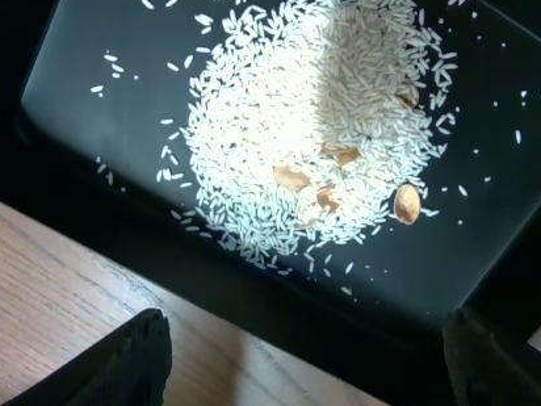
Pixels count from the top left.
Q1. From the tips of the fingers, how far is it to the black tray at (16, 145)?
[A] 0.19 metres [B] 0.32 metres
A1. [A] 0.19 metres

